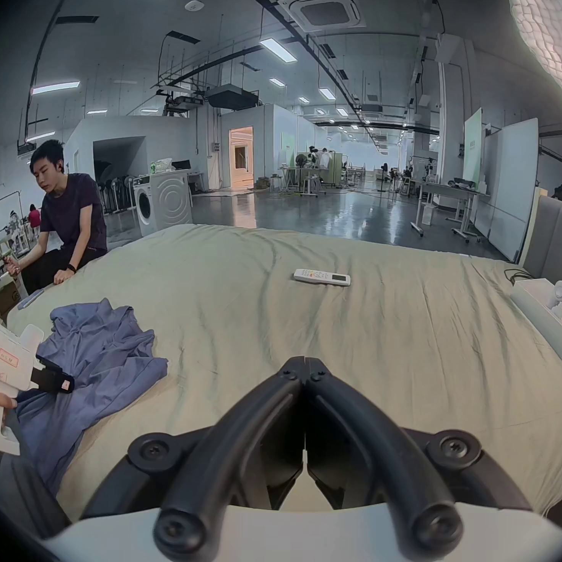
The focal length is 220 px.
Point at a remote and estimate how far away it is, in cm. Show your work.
Pixel: (319, 277)
Endpoints: (294, 274), (350, 281)
Apparent size = sqrt((350 - 294)^2 + (281 - 274)^2) = 56 px
True size: about 15.8 cm
Distance from the camera = focal length * true size / apparent size = 220 * 15.8 / 56 = 62.1 cm
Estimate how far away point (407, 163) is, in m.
5.89
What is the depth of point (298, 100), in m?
6.11
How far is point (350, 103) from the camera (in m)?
5.86
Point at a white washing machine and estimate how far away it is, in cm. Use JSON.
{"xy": [161, 193], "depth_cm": 217.1}
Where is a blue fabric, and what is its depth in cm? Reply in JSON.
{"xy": [120, 357], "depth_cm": 30.0}
